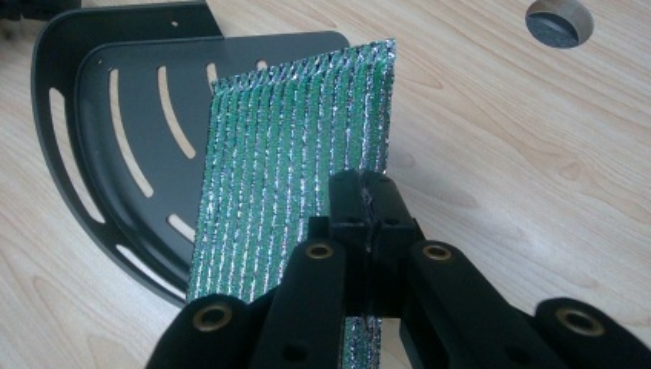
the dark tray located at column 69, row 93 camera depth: 0.256 metres
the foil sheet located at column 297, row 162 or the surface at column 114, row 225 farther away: the surface at column 114, row 225
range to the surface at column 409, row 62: 0.256 metres
